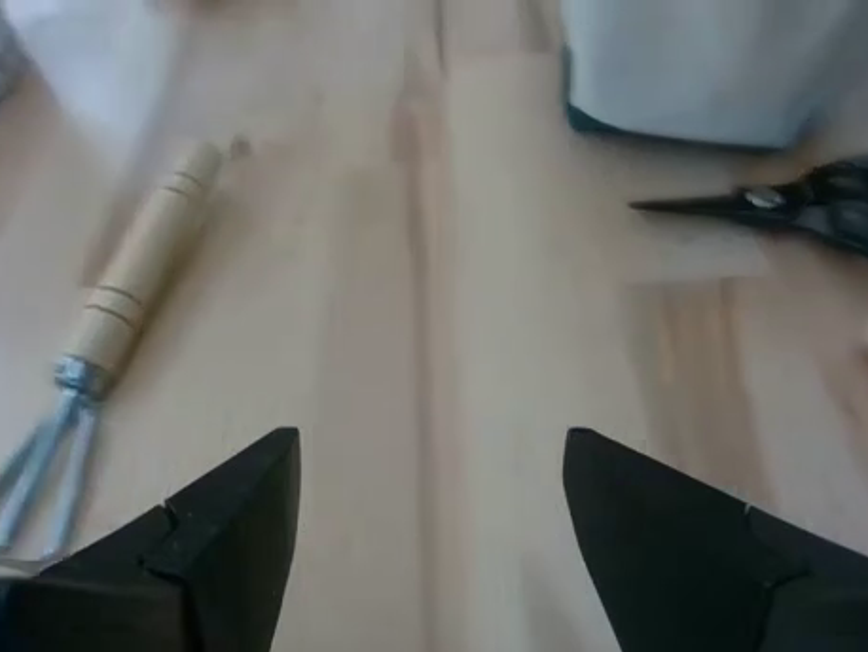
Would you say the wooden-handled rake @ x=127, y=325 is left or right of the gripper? left
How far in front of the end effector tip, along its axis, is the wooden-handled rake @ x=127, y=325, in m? about 0.081 meters
